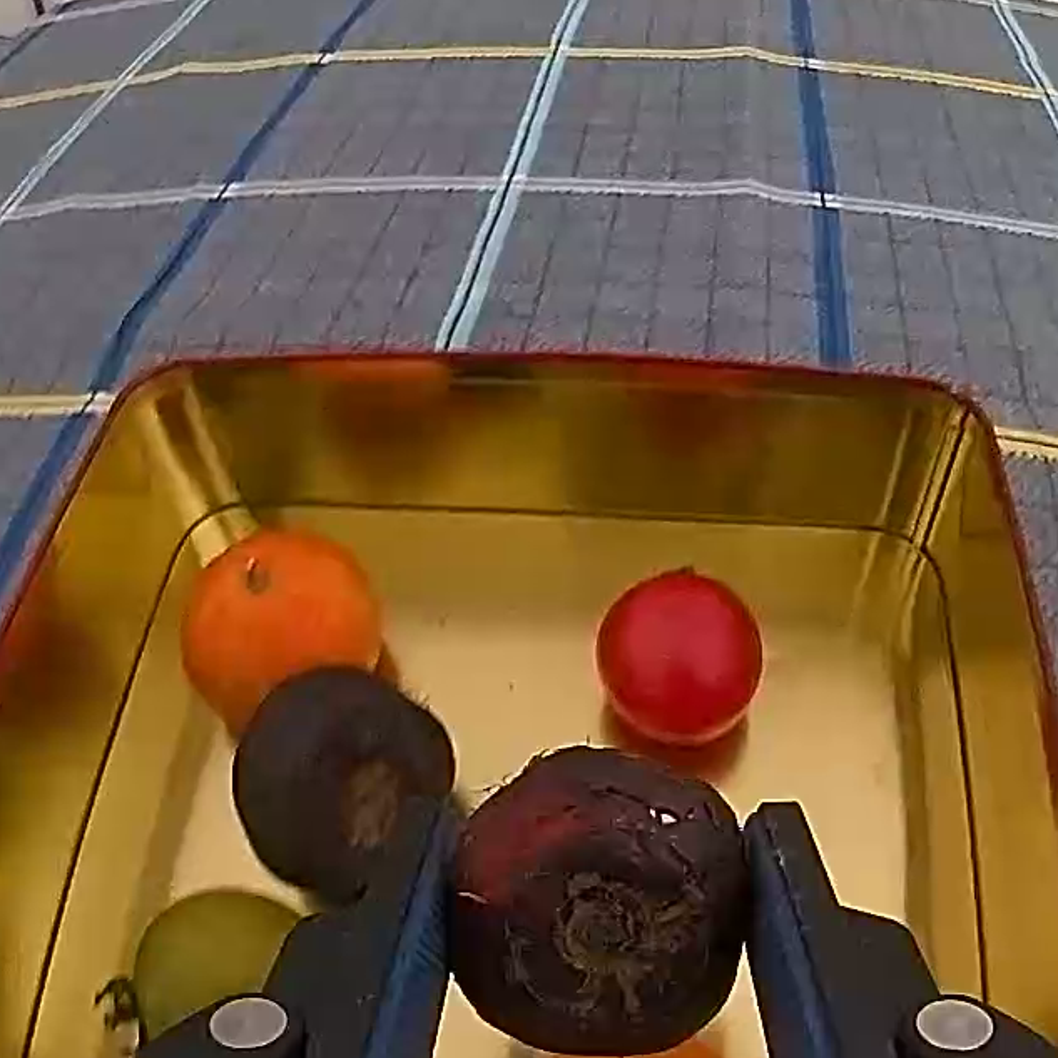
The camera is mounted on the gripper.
Fingers open to 6.6 centimetres. Is the red fruit located at column 677, row 639 narrow enough for them?
yes
Tell me whether the dark purple round fruit located at column 343, row 768 is left or right of the dark brown fruit located at column 604, row 873 in the image.
left
Imagine someone sliding the dark purple round fruit located at column 343, row 768 over to the red fruit located at column 677, row 639. Right or left, in the image?
right
Is the dark brown fruit located at column 604, row 873 farther from or closer to the camera than the red fruit located at column 677, row 639? State which.
closer
In comparison to the dark brown fruit located at column 604, row 873, how is the dark purple round fruit located at column 343, row 768 placed relative to the camera: closer or farther?
farther
On screen, is the red fruit located at column 677, row 639 positioned down or up compared with the dark brown fruit located at column 604, row 873?
up
